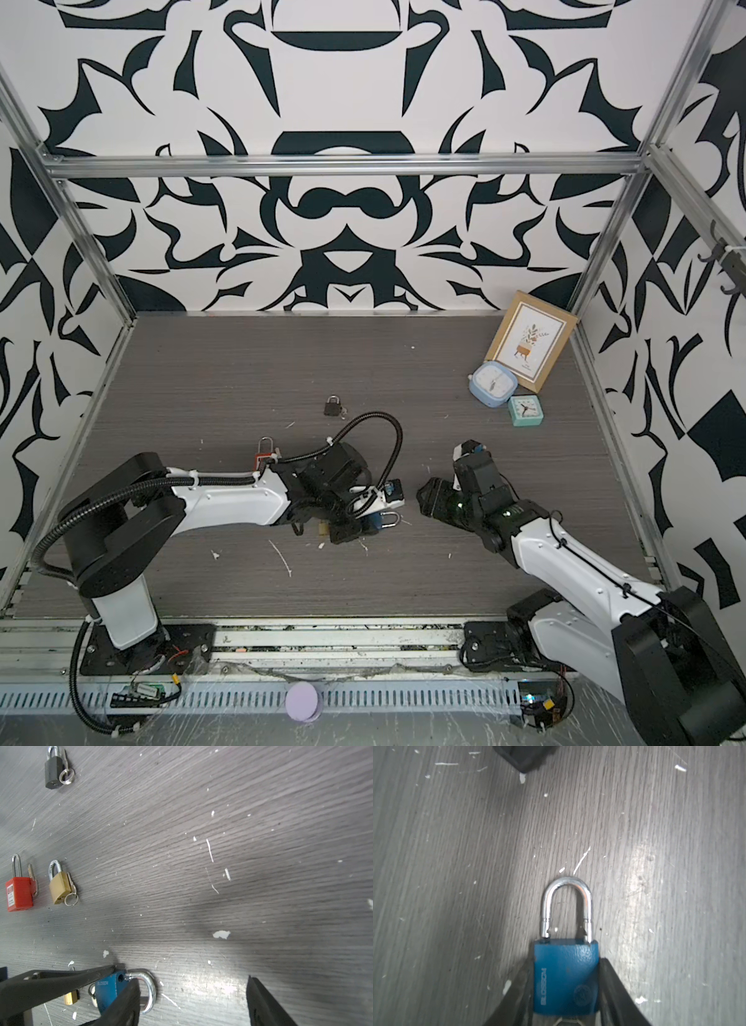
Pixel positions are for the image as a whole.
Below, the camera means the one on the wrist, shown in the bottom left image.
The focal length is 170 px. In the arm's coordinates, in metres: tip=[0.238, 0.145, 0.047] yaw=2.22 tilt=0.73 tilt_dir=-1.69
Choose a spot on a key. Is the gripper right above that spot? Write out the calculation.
Key: at (30, 872)
Going straight down, the gripper lands at: (219, 963)
Gap right in the image ≈ -0.319 m
Gap up in the image ≈ 0.075 m
Image right, in the arm's axes = (cos(yaw), sin(yaw)) = (cos(2.22), sin(2.22)) = (-0.605, 0.797)
Image up, in the arm's axes = (-sin(yaw), cos(yaw)) = (-0.797, -0.605)
Move = gap right × image right + gap up × image up = -0.319 × (-0.605, 0.797) + 0.075 × (-0.797, -0.605) = (0.133, -0.300) m
Target = tip + move = (0.238, 0.145) + (0.133, -0.300) = (0.371, -0.155) m
Length of the move = √(0.133² + (-0.300)²) = 0.328 m
Lined up (within 0.02 m)? 0.328 ≥ 0.02, so no
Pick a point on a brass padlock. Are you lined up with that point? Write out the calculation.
Brass padlock: at (60, 887)
Going straight down, the gripper lands at: (219, 963)
Gap right in the image ≈ -0.204 m
Gap up in the image ≈ 0.052 m
Image right, in the arm's axes = (cos(yaw), sin(yaw)) = (cos(2.22), sin(2.22)) = (-0.605, 0.797)
Image up, in the arm's axes = (-sin(yaw), cos(yaw)) = (-0.797, -0.605)
Move = gap right × image right + gap up × image up = -0.204 × (-0.605, 0.797) + 0.052 × (-0.797, -0.605) = (0.082, -0.194) m
Target = tip + move = (0.238, 0.145) + (0.082, -0.194) = (0.320, -0.049) m
Length of the move = √(0.082² + (-0.194)²) = 0.211 m
Lined up (within 0.02 m)? 0.211 ≥ 0.02, so no
